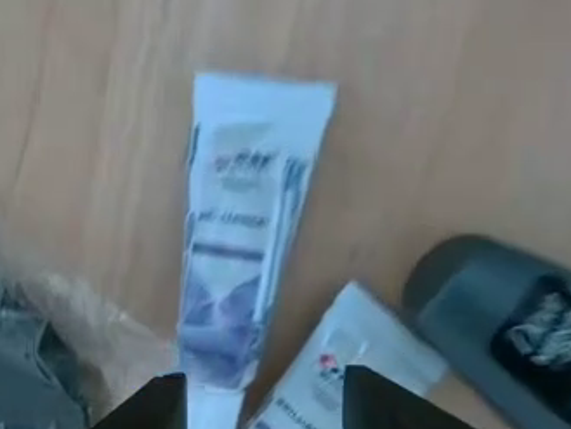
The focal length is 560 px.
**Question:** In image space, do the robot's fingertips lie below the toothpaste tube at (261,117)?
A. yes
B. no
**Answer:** A.

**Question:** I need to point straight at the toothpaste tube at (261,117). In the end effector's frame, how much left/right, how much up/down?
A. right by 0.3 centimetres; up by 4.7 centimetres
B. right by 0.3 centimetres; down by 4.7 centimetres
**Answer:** A.

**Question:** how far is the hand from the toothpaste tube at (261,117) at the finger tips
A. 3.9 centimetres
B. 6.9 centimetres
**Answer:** B.

